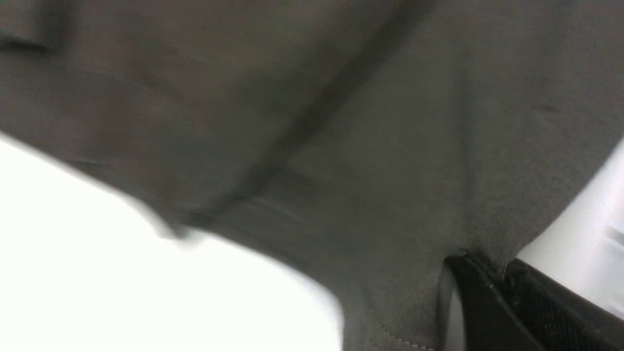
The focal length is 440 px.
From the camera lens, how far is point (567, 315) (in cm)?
8.4

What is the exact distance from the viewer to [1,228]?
27.7 centimetres

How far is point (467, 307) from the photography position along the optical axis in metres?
0.093

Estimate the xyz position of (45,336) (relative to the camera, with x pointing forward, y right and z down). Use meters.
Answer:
(0.286, -0.174, 0.101)

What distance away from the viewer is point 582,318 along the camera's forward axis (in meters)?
0.082

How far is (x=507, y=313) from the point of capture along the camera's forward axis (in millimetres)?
90

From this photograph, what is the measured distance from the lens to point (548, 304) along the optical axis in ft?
0.294

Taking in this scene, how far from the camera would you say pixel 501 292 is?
98 mm

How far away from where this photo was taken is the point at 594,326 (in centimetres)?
7.9

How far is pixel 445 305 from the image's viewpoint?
11.2 centimetres

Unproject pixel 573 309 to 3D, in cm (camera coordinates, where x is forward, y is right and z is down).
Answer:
(8.5, 5.0, 2.5)
